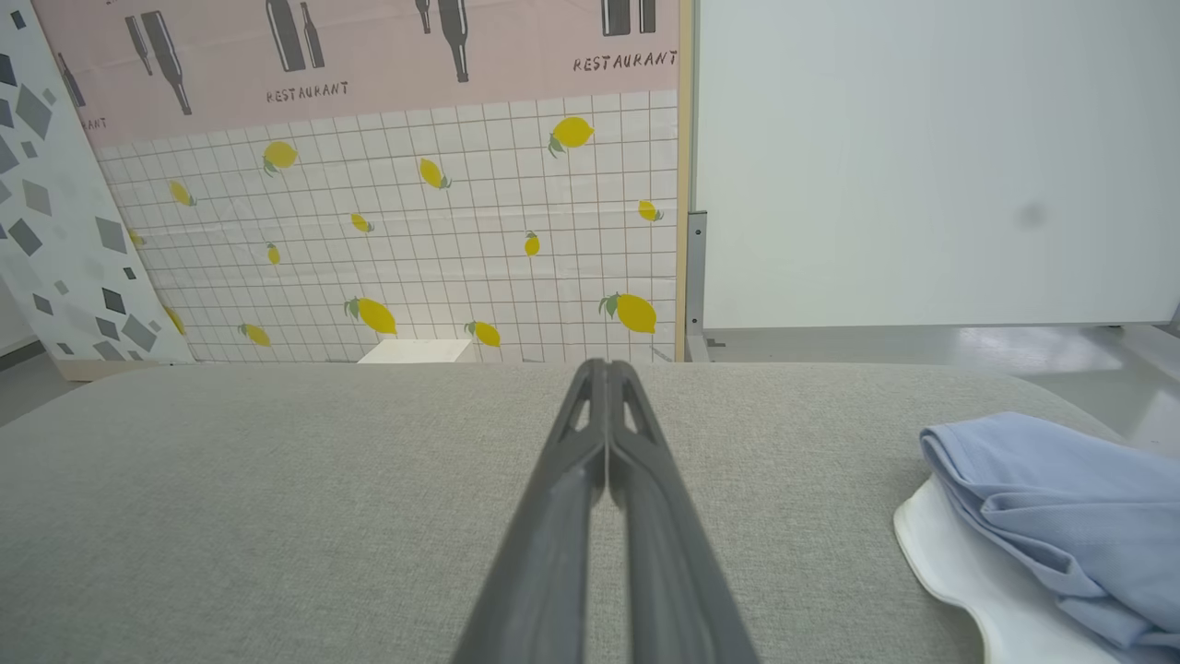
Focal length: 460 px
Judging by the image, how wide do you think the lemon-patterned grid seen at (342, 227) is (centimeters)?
46.9cm.
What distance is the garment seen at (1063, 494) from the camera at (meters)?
0.211m.
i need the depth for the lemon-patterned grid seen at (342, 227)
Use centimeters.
94.1cm.
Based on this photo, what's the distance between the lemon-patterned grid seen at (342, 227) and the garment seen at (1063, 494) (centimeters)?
108.2cm.
